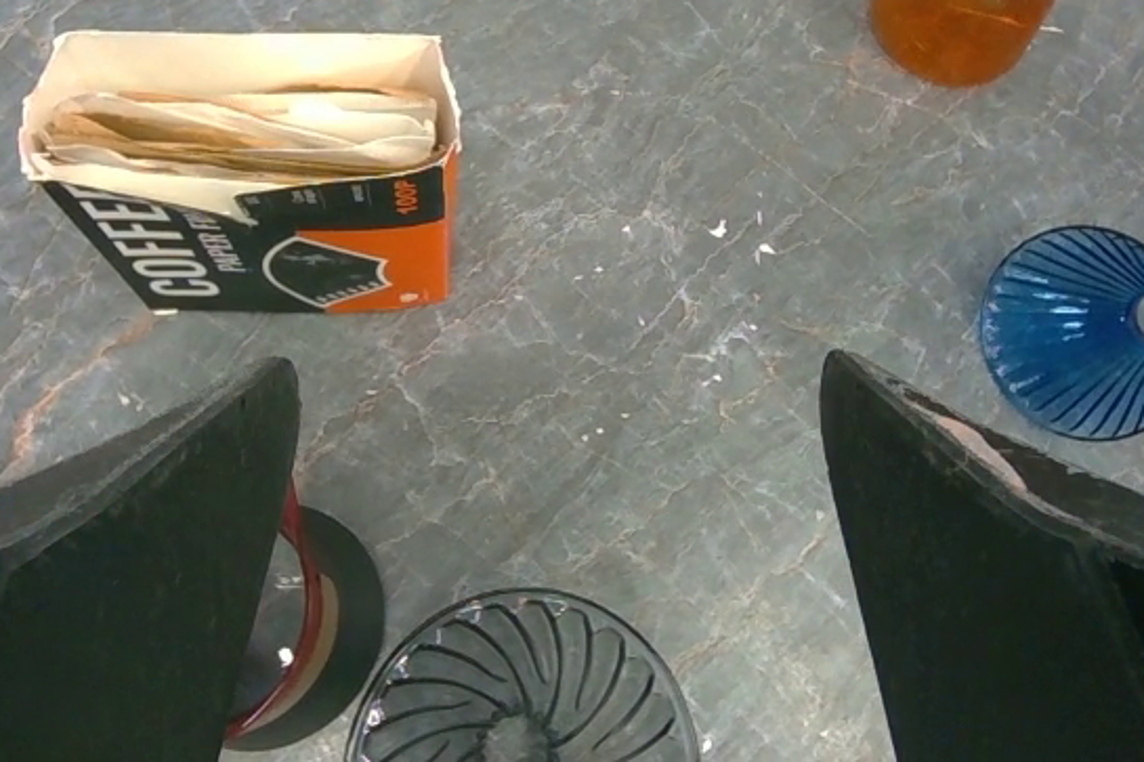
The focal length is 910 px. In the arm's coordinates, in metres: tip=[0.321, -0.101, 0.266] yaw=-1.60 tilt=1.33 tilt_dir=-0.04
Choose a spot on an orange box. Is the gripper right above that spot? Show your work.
Orange box: pixel (332, 246)
Spot straight below the gripper: (515, 566)
Gap right in the image ≈ -0.073 m
Gap up in the image ≈ 0.106 m
Image right, in the arm's axes = (cos(yaw), sin(yaw)) = (cos(-1.60), sin(-1.60)) = (-0.029, -1.000)
Image up, in the arm's axes = (-sin(yaw), cos(yaw)) = (1.000, -0.029)
Move = gap right * image right + gap up * image up = -0.073 * (-0.029, -1.000) + 0.106 * (1.000, -0.029) = (0.108, 0.070) m
Goal = tip + move = (0.321, -0.101) + (0.108, 0.070) = (0.429, -0.031) m
Distance to move = sqrt(0.108^2 + 0.070^2) = 0.129 m
Lined up (within 0.02 m)? 0.129 >= 0.02, so no
